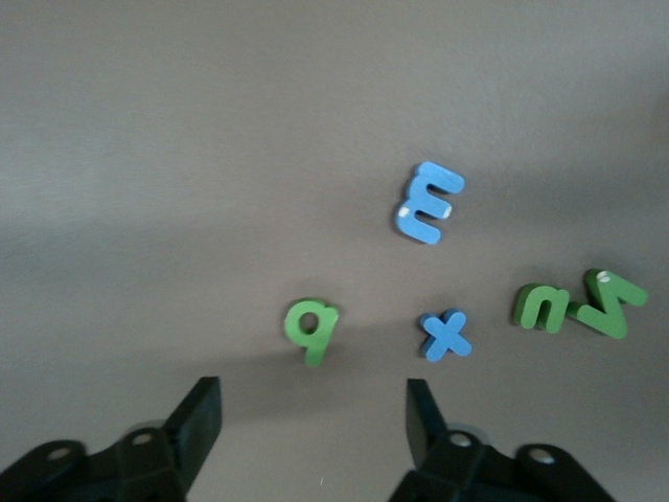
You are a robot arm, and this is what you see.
<question>If I drew a straight line from the surface at x=164, y=40 to the surface at x=78, y=194, how long would it be? Tell me briefly.</question>
<answer>Straight line: 8.2 centimeters.</answer>
<question>Range to the surface at x=240, y=94? Tell me briefly.</question>
<answer>Roughly 19.0 centimeters.</answer>
<question>Which has the larger distance to the camera, the surface at x=78, y=194 or the surface at x=206, y=383? Tell me briefly.</question>
<answer>the surface at x=78, y=194</answer>
<question>Of the surface at x=164, y=40 and the surface at x=648, y=480, which is a longer way from the camera? Tell me briefly.</question>
<answer>The farther one is the surface at x=648, y=480.</answer>
<question>I'd like the distance from the camera to the surface at x=615, y=431. Tell me briefly.</question>
<answer>Its depth is about 23.3 centimeters.</answer>
